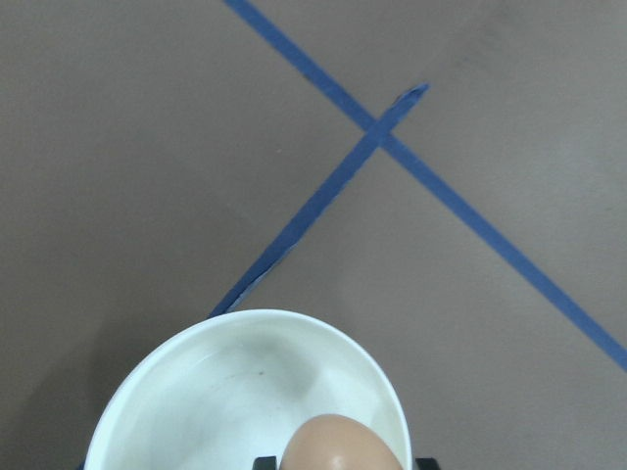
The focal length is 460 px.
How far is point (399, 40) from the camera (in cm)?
24.8
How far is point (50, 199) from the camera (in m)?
0.205
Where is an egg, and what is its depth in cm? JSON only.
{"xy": [331, 441], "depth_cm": 15.7}
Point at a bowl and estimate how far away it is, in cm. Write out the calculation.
Position in the image: (218, 399)
Edges: (118, 389), (393, 389)
Size in the image = 393 − 118 = 275 px
True size ≈ 11.1 cm
Distance = focal length × true size / size in the image = 460 × 11.1 / 275 = 18.6 cm
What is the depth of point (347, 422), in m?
0.167
